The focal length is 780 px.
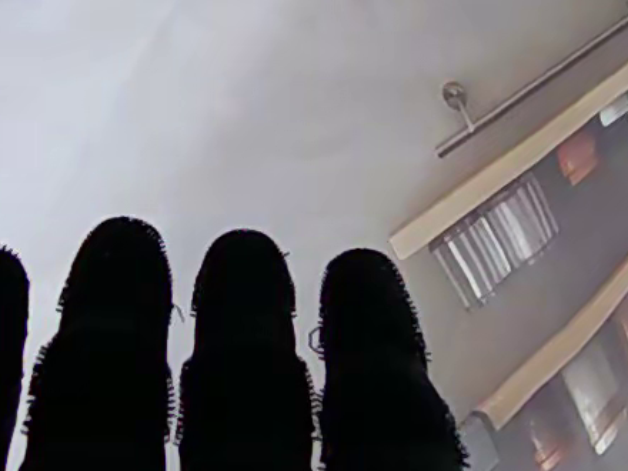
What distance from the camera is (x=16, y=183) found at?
2.117 feet

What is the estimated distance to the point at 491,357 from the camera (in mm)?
876

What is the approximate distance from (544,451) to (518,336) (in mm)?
132

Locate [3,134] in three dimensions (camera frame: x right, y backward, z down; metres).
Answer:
(-0.264, -0.639, -0.086)

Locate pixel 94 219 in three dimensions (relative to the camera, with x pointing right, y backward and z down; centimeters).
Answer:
(-19.5, -68.1, -1.5)

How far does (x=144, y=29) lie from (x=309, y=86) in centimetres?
17.8

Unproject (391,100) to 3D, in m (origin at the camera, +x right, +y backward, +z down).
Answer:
(0.082, -0.835, -0.146)

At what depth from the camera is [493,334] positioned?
2.886 ft

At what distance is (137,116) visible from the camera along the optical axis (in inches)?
27.60

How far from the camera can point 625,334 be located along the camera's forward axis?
98.8 centimetres

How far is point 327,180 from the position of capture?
79.8cm

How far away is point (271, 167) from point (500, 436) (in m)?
0.386

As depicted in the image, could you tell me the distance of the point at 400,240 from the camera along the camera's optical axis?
836mm

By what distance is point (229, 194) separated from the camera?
0.745 m

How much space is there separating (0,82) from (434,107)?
45.6 cm

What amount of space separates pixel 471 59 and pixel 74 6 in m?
0.446

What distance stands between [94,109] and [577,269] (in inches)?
23.25

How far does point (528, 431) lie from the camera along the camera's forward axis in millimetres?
900
